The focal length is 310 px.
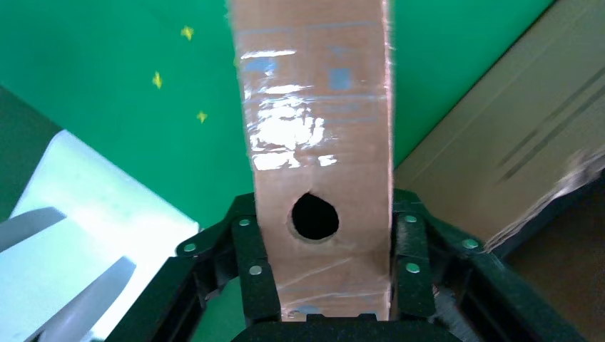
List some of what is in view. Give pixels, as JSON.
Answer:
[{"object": "box", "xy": [317, 127]}]

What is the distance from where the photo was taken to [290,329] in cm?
7.3
